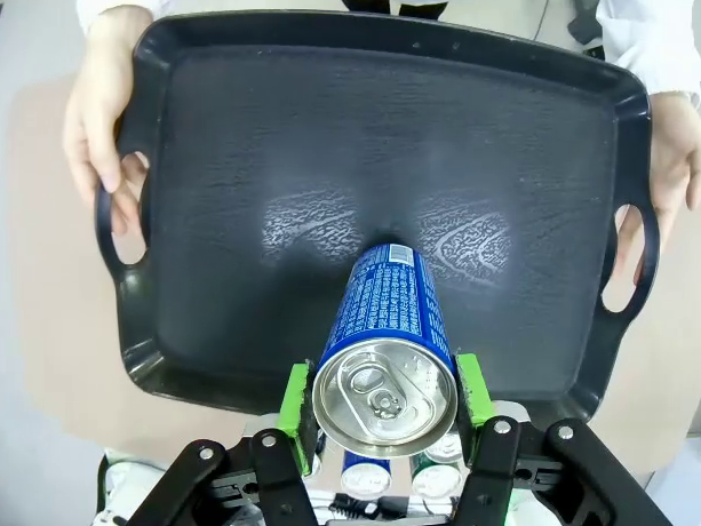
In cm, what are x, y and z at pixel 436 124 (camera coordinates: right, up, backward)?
(6.3, 10.3, -28.9)

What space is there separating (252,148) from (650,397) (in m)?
0.643

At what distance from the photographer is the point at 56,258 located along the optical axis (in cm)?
51.1

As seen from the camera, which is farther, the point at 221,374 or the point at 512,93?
the point at 221,374

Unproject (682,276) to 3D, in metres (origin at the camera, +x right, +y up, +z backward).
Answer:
(0.478, -0.012, -0.460)

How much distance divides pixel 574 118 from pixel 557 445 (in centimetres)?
27.0

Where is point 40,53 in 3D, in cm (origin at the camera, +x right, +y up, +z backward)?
(-117.3, 81.1, -109.7)

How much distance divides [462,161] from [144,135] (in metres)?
0.247

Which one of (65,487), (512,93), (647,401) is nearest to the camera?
(512,93)

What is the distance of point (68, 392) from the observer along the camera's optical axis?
55.6cm

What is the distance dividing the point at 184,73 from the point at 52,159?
0.362 meters

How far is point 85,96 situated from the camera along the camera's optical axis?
0.235 metres

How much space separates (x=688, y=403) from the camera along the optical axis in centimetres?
49.6

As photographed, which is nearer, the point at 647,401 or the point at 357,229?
the point at 357,229

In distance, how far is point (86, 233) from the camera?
0.501 m

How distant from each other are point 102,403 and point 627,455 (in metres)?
0.861

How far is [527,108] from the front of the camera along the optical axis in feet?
0.921

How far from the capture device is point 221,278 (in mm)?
326

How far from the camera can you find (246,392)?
0.325 meters

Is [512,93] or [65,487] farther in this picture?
[65,487]

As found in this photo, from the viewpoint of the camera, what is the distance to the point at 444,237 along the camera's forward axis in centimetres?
30.7

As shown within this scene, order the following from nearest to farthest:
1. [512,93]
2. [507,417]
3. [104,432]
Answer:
1. [507,417]
2. [512,93]
3. [104,432]

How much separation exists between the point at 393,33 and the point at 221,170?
0.538 ft
